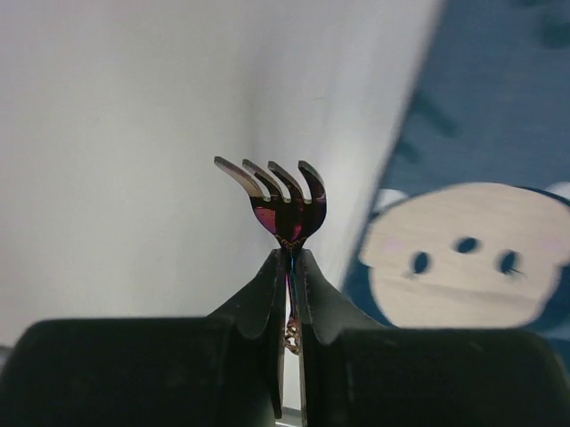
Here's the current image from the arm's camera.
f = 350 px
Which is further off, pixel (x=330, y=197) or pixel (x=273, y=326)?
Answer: pixel (x=330, y=197)
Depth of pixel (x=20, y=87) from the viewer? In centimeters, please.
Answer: 21.2 centimeters
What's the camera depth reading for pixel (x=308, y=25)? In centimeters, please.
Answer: 17.4 centimeters
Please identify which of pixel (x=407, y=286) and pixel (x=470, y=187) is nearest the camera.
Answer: pixel (x=470, y=187)
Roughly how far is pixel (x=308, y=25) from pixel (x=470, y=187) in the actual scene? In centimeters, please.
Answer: 12.9 centimeters
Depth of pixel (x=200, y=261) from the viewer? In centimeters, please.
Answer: 26.3 centimeters
